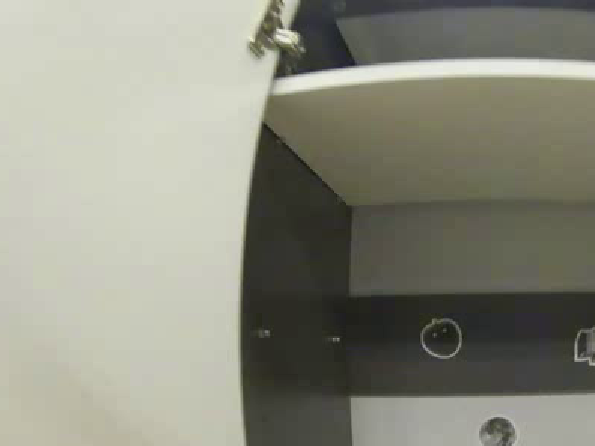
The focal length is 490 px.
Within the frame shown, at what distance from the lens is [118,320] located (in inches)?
7.47

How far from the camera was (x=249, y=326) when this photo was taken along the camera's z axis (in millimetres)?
302

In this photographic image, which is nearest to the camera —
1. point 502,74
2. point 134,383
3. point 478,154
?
point 134,383

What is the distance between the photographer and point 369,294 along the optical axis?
51.6cm

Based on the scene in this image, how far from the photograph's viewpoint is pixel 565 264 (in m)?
0.441

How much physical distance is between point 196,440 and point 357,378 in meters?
0.311

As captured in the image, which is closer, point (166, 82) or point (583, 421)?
point (166, 82)

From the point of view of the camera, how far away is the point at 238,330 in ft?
0.881

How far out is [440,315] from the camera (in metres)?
0.477

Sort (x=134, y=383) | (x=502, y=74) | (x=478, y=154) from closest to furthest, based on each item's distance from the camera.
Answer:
(x=134, y=383)
(x=502, y=74)
(x=478, y=154)

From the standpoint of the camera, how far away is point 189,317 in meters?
0.233

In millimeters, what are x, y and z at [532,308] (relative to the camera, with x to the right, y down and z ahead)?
(238, 95, 440)

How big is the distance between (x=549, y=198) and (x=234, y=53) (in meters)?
0.369

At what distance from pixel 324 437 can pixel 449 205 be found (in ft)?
1.001

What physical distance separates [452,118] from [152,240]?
0.234 m

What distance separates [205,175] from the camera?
25.7 cm

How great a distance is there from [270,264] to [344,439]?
0.243 meters

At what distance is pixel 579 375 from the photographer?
397 millimetres

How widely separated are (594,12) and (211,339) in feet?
1.385

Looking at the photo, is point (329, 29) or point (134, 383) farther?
point (329, 29)

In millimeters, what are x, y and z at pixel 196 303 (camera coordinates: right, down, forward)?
(-52, 42, 240)

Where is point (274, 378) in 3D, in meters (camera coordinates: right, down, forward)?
(-0.020, 0.121, 0.328)
